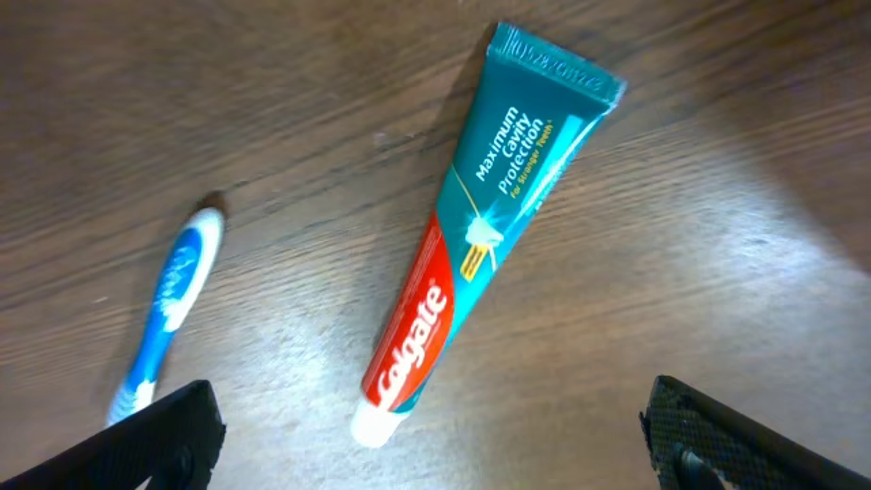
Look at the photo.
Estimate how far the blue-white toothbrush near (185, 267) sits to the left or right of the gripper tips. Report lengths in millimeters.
Roughly 77 mm to the left for the blue-white toothbrush near (185, 267).
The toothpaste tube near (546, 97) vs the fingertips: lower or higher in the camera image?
The toothpaste tube near (546, 97) is higher in the camera image.
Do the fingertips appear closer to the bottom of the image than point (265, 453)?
No.
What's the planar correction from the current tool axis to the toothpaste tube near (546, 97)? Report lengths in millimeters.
The sideways and vertical offset from the gripper's axis to the toothpaste tube near (546, 97) is 28 mm to the right and 57 mm up.
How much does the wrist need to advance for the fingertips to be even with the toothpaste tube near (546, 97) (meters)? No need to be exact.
About 0.04 m, forward only.
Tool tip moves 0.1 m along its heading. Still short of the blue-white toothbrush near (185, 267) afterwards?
No.
